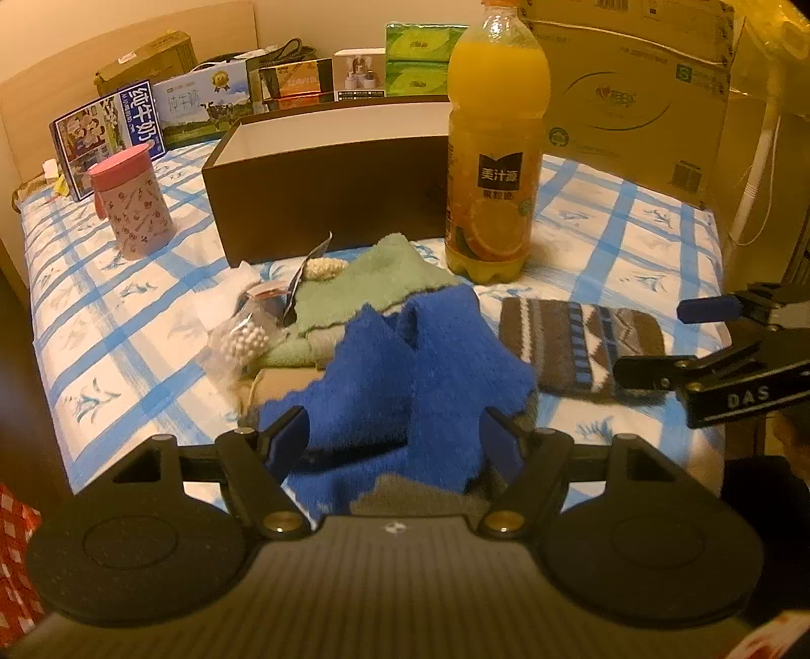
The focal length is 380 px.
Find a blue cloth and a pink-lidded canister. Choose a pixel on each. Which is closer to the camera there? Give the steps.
Blue cloth: at (400, 399), depth: about 18.8 cm
Pink-lidded canister: at (125, 184), depth: about 35.4 cm
Depths: 18.8 < 35.4
Closer: blue cloth
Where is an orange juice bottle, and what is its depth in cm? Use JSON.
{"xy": [499, 85], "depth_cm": 23.8}
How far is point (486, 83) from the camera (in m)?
0.240
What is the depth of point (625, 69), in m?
0.439
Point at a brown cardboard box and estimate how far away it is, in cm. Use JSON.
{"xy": [167, 56], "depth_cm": 102.5}
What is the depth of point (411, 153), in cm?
33.7
